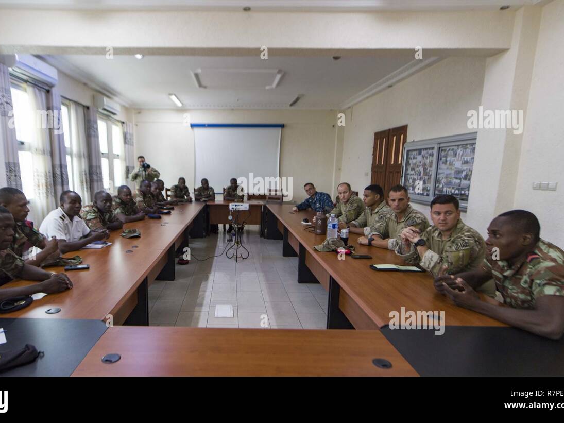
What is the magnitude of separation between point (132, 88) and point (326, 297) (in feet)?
19.2

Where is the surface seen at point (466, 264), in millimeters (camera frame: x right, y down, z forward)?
(1155, 331, 1843)

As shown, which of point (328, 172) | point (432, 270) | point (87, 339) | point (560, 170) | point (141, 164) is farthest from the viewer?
point (328, 172)

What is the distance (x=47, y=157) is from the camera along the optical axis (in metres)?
4.22

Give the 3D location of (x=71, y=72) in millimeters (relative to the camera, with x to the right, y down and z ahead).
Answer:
(-3760, -2484, 4790)

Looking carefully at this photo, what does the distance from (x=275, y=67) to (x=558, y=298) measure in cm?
457

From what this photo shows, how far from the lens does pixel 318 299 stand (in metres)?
3.22

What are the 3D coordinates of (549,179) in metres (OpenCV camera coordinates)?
(2.39, -0.29, 2.68)

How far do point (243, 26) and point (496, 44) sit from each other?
8.22 feet

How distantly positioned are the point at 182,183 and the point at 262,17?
15.0 ft

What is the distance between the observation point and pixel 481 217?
123 inches

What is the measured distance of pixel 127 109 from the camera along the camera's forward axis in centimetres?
762

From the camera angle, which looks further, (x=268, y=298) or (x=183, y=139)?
(x=183, y=139)

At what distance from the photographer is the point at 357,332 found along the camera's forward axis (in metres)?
1.28

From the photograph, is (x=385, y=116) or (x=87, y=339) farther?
(x=385, y=116)

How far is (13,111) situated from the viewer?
347 cm

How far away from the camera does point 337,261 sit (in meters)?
2.27

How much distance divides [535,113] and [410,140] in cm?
224

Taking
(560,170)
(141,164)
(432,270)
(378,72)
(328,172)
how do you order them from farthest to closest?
(328,172) > (141,164) > (378,72) > (560,170) > (432,270)

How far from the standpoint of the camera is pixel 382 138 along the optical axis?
5956mm

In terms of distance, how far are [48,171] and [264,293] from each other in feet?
13.1

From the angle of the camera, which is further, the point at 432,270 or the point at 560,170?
the point at 560,170

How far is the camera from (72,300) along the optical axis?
1.39 metres
